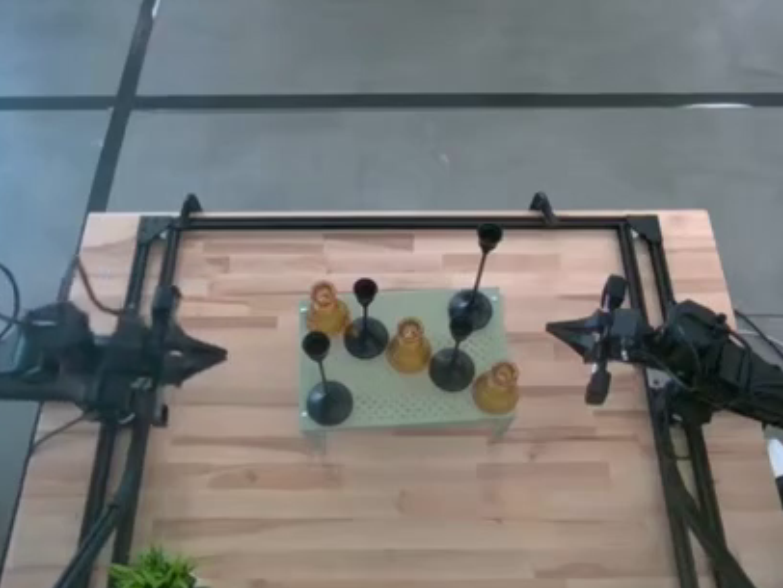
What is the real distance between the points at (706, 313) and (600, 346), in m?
0.149
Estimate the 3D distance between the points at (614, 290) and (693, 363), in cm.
14.7
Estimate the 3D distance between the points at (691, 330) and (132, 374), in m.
0.724
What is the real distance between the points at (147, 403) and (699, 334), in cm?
70.0
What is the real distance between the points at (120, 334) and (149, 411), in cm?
11.2
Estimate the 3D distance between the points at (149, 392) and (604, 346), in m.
0.624
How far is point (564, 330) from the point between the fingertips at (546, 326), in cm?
2.7
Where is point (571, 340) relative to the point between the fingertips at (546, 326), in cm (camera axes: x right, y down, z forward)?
3.1, 1.9, -2.1
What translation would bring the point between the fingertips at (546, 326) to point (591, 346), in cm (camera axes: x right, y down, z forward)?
5.1, 2.6, -4.7
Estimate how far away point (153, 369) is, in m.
0.786
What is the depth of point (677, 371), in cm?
87.1
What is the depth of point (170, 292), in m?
0.813
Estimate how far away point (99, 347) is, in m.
0.779
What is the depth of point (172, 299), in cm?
80.9
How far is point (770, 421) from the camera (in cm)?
90.0
